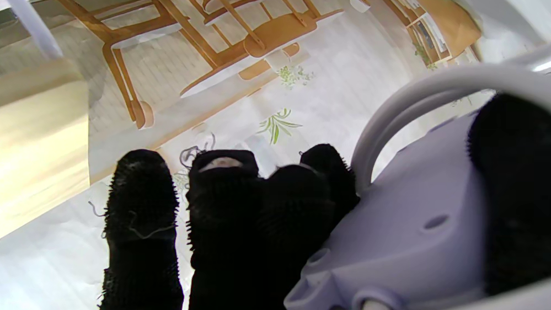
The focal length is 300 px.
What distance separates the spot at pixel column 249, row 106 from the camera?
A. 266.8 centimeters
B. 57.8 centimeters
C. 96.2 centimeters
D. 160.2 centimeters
B
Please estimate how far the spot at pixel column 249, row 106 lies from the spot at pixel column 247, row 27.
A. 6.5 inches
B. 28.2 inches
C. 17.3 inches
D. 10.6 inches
A
